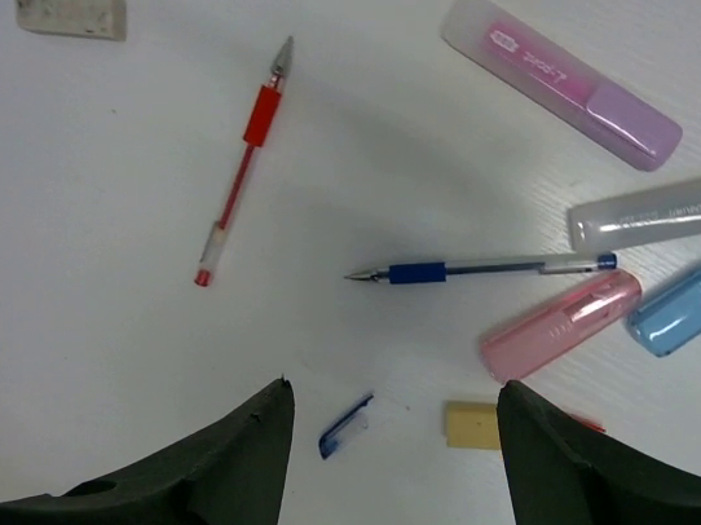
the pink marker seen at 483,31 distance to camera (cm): 23.4
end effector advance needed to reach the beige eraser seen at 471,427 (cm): 5.4
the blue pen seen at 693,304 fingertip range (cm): 17.0
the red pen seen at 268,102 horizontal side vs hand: left
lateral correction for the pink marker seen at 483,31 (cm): 4.1 to the right
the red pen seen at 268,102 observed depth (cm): 25.5
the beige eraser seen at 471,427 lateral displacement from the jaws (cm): 3.9 to the right
